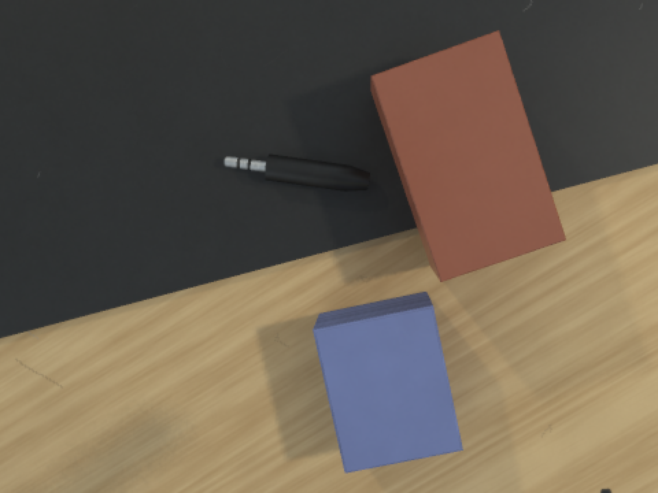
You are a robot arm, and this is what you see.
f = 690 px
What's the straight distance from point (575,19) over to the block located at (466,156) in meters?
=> 0.068
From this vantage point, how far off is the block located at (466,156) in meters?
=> 0.188
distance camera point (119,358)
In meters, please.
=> 0.239
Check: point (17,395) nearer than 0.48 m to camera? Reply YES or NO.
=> YES
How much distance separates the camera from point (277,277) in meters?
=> 0.232
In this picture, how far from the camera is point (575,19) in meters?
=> 0.217
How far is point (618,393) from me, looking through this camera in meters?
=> 0.229
